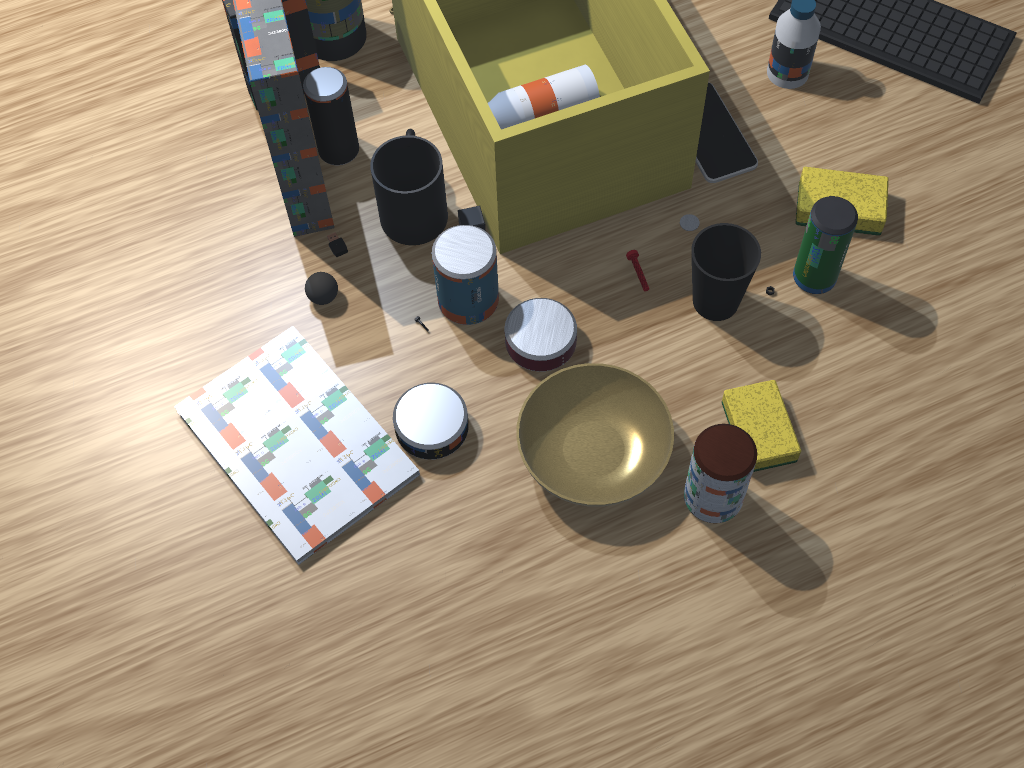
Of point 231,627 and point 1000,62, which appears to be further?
point 1000,62

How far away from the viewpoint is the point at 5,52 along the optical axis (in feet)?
6.099

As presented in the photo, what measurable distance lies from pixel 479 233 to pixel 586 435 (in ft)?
0.860

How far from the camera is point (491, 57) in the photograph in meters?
1.833

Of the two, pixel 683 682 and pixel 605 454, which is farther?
pixel 605 454

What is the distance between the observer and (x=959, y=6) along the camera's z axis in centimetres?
186.3

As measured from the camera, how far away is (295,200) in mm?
1643

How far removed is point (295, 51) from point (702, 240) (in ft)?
1.907

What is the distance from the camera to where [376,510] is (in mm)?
1529

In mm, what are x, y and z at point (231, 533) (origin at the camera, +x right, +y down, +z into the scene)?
(-312, 166, 1519)

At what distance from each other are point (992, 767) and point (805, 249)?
0.600 metres

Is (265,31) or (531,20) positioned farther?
(531,20)

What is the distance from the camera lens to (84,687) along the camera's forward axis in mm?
1440

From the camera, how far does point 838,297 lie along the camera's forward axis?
1.648 meters

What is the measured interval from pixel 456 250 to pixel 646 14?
0.370m

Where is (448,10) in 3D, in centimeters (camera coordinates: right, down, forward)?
(-8.5, -50.0, 183.1)

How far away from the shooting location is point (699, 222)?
170.1cm
